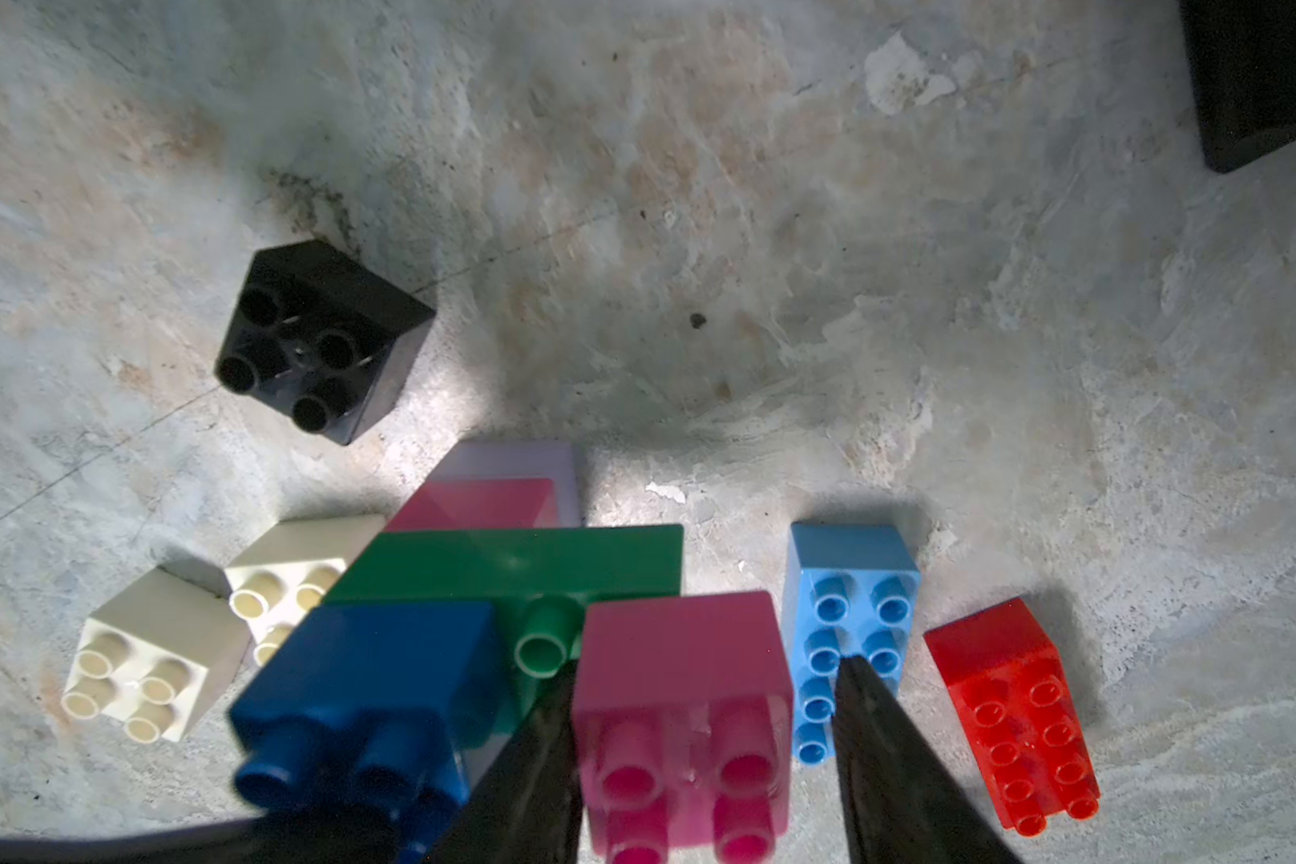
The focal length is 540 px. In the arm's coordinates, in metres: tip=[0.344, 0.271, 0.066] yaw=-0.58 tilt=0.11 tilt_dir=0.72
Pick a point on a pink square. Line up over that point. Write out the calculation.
Pink square: pixel (681, 676)
Where the gripper would land: (706, 685)
Error right in the image ≈ -0.004 m
Error up in the image ≈ 0.017 m
Image right, in the arm's axes = (cos(yaw), sin(yaw)) = (cos(-0.58), sin(-0.58)) = (0.836, -0.548)
Image up, in the arm's axes = (-sin(yaw), cos(yaw)) = (0.548, 0.836)
Move = error right × image right + error up × image up = -0.004 × (0.836, -0.548) + 0.017 × (0.548, 0.836) = (0.006, 0.016) m
New position = tip + move = (0.344, 0.271) + (0.006, 0.016) = (0.350, 0.287) m
Length of the move = √(0.006² + 0.016²) = 0.017 m
Already lined up (within 0.02 m)? 0.017 < 0.02, so yes
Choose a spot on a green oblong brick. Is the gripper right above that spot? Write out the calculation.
Green oblong brick: pixel (501, 570)
Where the gripper would land: (706, 685)
Error right in the image ≈ -0.037 m
Error up in the image ≈ 0.015 m
Image right, in the arm's axes = (cos(yaw), sin(yaw)) = (cos(-0.58), sin(-0.58)) = (0.836, -0.548)
Image up, in the arm's axes = (-sin(yaw), cos(yaw)) = (0.548, 0.836)
Move = error right × image right + error up × image up = -0.037 × (0.836, -0.548) + 0.015 × (0.548, 0.836) = (-0.023, 0.033) m
New position = tip + move = (0.344, 0.271) + (-0.023, 0.033) = (0.321, 0.304) m
Length of the move = √((-0.023)² + 0.033²) = 0.040 m
Lined up (within 0.02 m)? 0.040 ≥ 0.02, so no
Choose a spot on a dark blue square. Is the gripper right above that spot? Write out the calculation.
Dark blue square: pixel (368, 676)
Where the gripper would land: (706, 685)
Error right in the image ≈ -0.051 m
Error up in the image ≈ 0.013 m
Image right, in the arm's axes = (cos(yaw), sin(yaw)) = (cos(-0.58), sin(-0.58)) = (0.836, -0.548)
Image up, in the arm's axes = (-sin(yaw), cos(yaw)) = (0.548, 0.836)
Move = error right × image right + error up × image up = -0.051 × (0.836, -0.548) + 0.013 × (0.548, 0.836) = (-0.036, 0.039) m
New position = tip + move = (0.344, 0.271) + (-0.036, 0.039) = (0.308, 0.310) m
Length of the move = √((-0.036)² + 0.039²) = 0.053 m
Lined up (within 0.02 m)? 0.053 ≥ 0.02, so no
